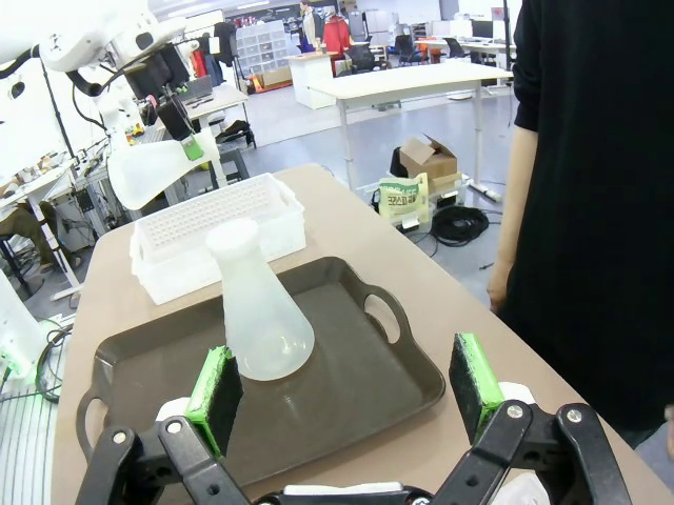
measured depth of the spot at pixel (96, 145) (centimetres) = 239.7
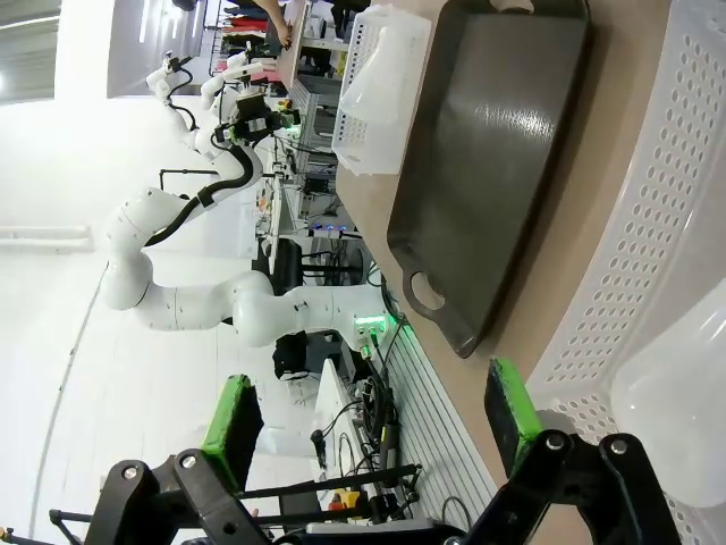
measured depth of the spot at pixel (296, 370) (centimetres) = 315.4
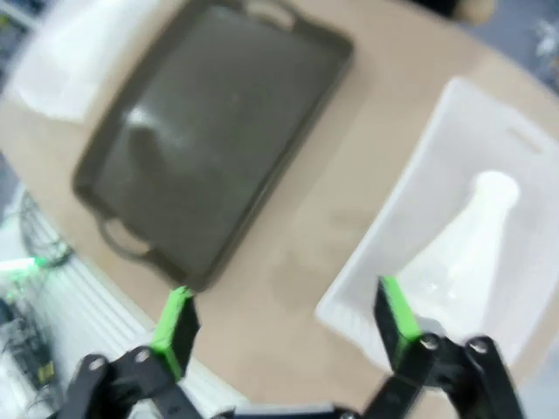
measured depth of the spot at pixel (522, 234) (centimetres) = 31.8
